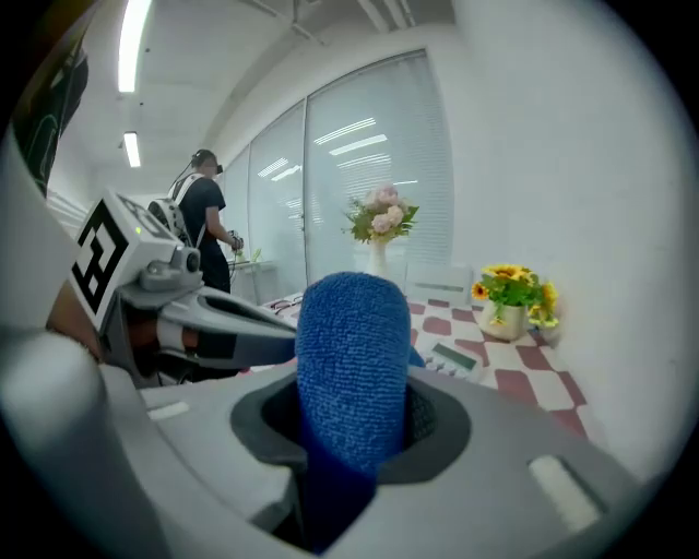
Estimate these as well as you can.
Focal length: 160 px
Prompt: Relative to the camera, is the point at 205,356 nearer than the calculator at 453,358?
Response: yes

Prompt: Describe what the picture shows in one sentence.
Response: A gripper holds a rolled blue cloth over a table with a checkered cover and flowers, while a person stands in the background of a white room.

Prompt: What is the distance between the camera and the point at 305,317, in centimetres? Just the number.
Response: 7.7

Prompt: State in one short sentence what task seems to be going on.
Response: A blue cloth is being handled with grippers at a table.

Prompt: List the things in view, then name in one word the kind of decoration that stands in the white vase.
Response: Flowers

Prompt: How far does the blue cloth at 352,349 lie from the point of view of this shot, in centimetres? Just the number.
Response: 6.6

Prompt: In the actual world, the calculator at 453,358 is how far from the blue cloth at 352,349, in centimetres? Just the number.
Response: 23.9

